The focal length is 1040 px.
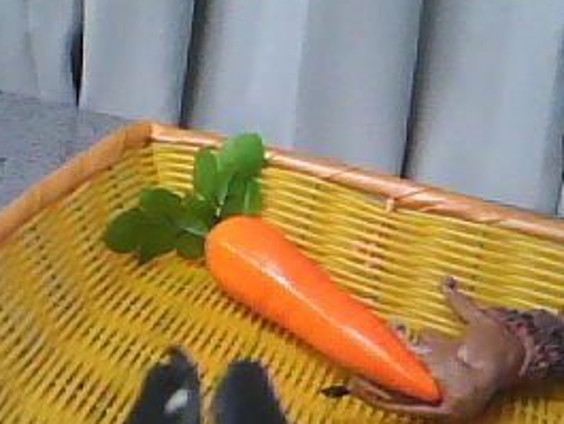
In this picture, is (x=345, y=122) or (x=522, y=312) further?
(x=345, y=122)

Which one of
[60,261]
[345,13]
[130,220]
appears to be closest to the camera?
[60,261]

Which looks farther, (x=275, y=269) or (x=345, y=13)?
(x=345, y=13)

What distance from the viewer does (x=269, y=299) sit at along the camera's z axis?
51.3cm

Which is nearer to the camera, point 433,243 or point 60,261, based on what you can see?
point 60,261

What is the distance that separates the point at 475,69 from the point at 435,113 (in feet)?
0.144

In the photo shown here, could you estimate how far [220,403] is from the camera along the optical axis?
101 mm

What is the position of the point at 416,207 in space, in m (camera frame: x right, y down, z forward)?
(0.070, -0.003, 0.557)

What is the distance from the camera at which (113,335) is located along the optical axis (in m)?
0.502

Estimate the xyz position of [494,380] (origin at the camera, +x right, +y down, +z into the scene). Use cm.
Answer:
(9.5, 7.5, 48.4)

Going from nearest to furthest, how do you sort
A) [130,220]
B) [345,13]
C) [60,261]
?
[60,261] → [130,220] → [345,13]

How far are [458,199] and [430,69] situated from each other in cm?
18.8

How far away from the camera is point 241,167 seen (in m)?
0.571

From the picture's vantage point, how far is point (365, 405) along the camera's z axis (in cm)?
48.8

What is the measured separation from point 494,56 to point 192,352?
0.318 metres

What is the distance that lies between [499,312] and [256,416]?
43.4cm

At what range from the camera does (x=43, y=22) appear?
73.2cm

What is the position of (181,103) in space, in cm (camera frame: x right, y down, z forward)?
(-7.4, -8.0, 76.5)

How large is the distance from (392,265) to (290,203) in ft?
0.212

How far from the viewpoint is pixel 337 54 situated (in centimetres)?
71.0

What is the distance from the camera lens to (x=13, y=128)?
2.332 ft

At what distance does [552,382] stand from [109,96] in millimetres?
389

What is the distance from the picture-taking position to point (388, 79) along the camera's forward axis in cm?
71.5
